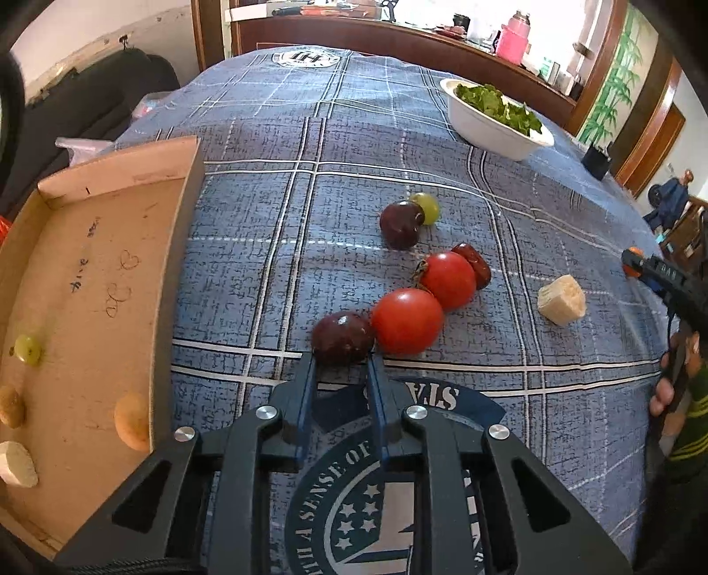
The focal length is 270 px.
The point at (x=257, y=121) appears at a camera distance of 20.9 centimetres.
The distance between the camera and the point at (x=377, y=376) comes out to 10.0 centimetres.
The point at (x=486, y=215) appears at a camera distance of 19.1 centimetres.
The point at (x=489, y=164) lies at roughly 22.8 centimetres from the camera.
Taking depth into account, the point at (x=489, y=164) and the point at (x=486, y=215) are 8.5 centimetres apart.
The point at (x=352, y=517) has a depth from the camera of 9.2 centimetres.
Of the point at (x=465, y=174) and the point at (x=544, y=369), the camera is farther from the point at (x=465, y=174).
